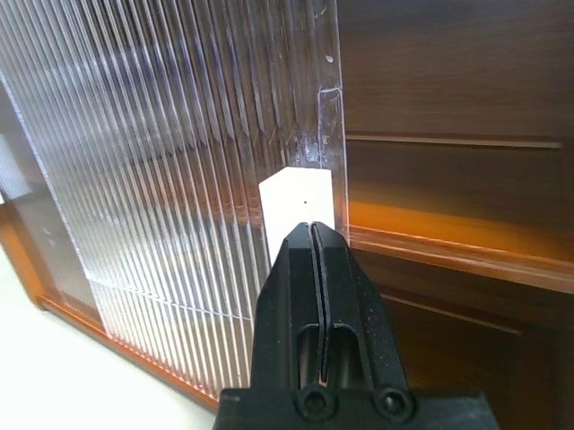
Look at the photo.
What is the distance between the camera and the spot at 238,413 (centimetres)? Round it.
6 cm
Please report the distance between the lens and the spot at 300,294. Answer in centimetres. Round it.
8 cm
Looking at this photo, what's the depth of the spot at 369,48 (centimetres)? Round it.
15 cm
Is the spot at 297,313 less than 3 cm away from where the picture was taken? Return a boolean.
false
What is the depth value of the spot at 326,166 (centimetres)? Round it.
12 cm
